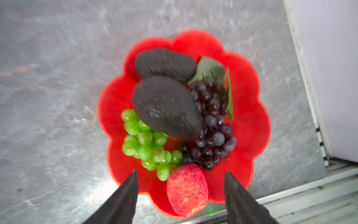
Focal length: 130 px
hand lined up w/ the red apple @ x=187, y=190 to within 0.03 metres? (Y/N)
N
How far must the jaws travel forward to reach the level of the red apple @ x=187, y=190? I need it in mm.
30 millimetres
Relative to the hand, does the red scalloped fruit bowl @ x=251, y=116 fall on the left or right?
right
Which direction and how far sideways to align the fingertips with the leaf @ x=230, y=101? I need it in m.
right by 0.075 metres
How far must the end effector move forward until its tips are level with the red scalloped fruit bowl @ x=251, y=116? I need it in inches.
4.6 inches
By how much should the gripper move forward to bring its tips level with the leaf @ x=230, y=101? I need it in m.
0.104 metres
